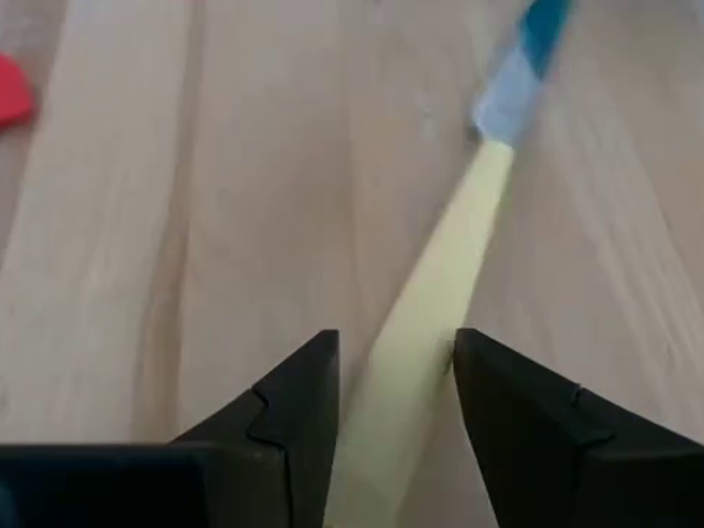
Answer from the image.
depth from camera for the pale handle at pixel (424, 330)
In m, please. Leave out the unit. -> 0.119
Which is the closer of the two, the surface at (282, 147) or the surface at (585, 28)? -> surface at (282, 147)
What's the length of the vector from the pale handle at pixel (424, 330) to the surface at (500, 316)? In m, please. Leave out the unit. -> 0.022
how far away is the surface at (698, 291) from the camera in this shot
In m, please. Leave out the unit. -> 0.134
Camera distance of the surface at (31, 225)? In m, please. Leave out the unit. -> 0.125
